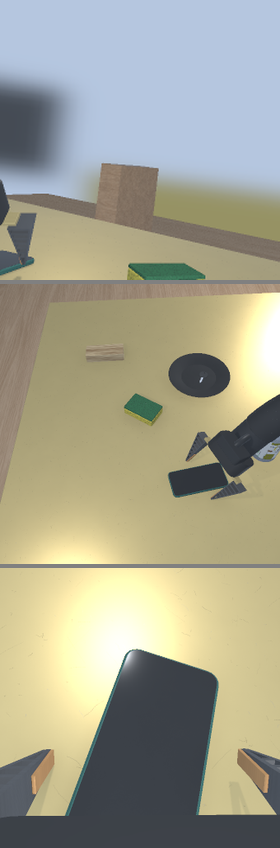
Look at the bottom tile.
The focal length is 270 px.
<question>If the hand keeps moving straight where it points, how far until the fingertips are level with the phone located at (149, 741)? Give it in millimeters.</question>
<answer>7 mm</answer>
